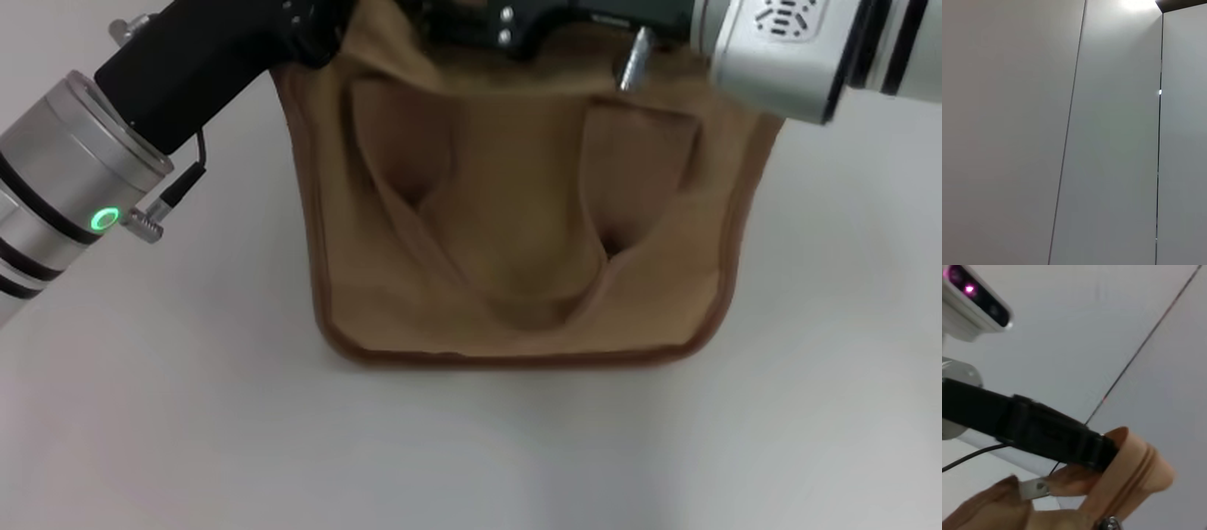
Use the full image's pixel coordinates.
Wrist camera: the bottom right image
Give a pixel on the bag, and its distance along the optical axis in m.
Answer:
(1133, 475), 0.188 m

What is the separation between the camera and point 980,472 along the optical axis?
0.693 metres

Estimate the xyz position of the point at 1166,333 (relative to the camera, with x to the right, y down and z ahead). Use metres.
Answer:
(0.211, -0.146, 0.773)

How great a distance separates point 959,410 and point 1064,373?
0.569m

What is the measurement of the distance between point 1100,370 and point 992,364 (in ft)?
0.817

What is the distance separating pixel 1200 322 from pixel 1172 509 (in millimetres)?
389

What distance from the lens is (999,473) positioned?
2.412 ft

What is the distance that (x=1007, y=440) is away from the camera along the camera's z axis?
188 millimetres

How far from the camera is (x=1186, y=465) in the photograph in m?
0.568

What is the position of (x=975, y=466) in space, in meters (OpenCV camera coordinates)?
(-0.207, 0.144, 0.700)

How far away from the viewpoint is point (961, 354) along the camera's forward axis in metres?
0.691

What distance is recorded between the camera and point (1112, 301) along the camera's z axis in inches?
28.97

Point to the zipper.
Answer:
(1112, 523)

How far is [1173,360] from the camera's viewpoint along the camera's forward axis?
71.7 cm

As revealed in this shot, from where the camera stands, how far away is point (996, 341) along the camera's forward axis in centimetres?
70.1

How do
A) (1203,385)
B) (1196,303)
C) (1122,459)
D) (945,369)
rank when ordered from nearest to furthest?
(1122,459) < (945,369) < (1203,385) < (1196,303)

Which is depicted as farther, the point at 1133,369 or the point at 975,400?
the point at 1133,369

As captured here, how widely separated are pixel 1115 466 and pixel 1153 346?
635mm

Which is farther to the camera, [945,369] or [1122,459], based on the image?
[945,369]
